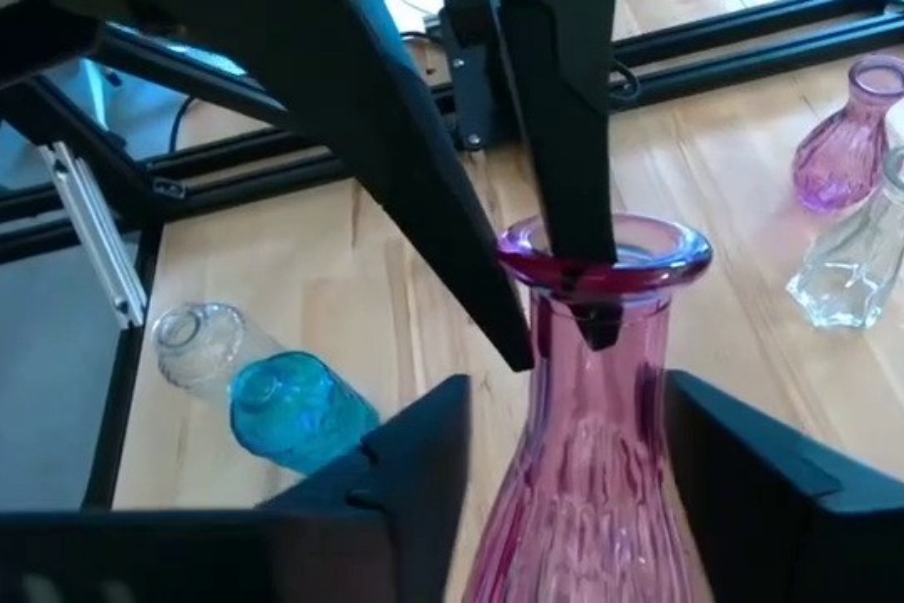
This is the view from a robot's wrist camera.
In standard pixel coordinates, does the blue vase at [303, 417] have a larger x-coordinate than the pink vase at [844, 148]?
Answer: No
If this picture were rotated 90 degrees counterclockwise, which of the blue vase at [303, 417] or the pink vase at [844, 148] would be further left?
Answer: The pink vase
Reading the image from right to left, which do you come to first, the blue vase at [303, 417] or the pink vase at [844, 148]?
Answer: The pink vase
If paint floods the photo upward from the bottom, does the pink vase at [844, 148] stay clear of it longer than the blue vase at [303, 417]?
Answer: Yes
